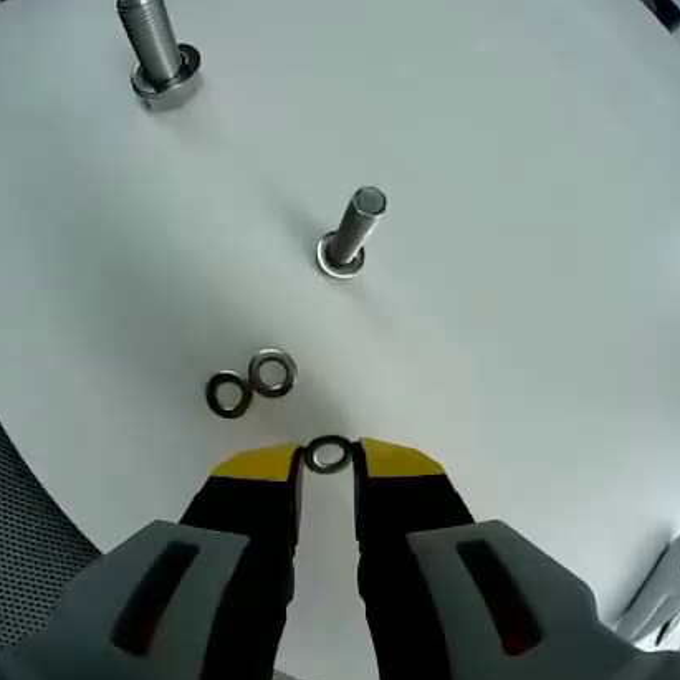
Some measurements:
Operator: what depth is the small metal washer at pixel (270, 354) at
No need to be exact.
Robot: 14 centimetres.
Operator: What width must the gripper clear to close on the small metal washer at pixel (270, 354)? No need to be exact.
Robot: 2 centimetres.
